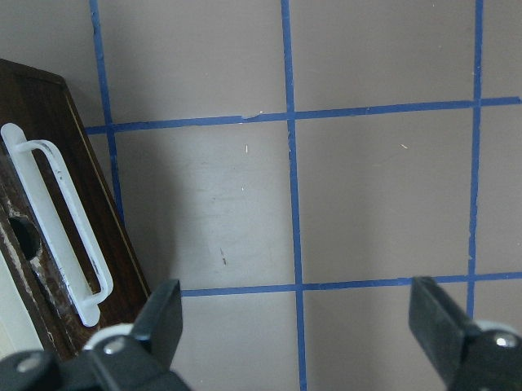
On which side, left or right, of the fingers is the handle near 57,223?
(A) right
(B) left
(B)

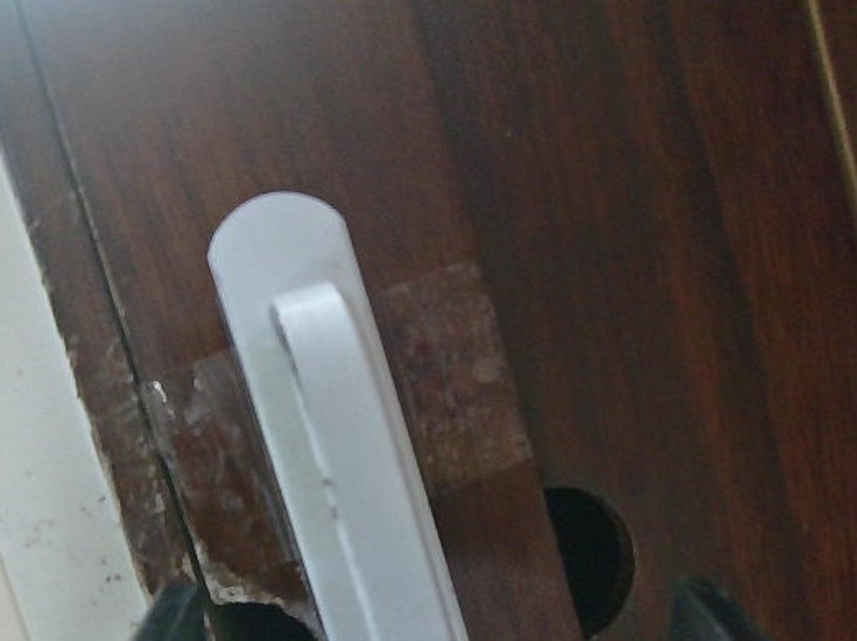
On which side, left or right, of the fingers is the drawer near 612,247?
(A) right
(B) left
(A)

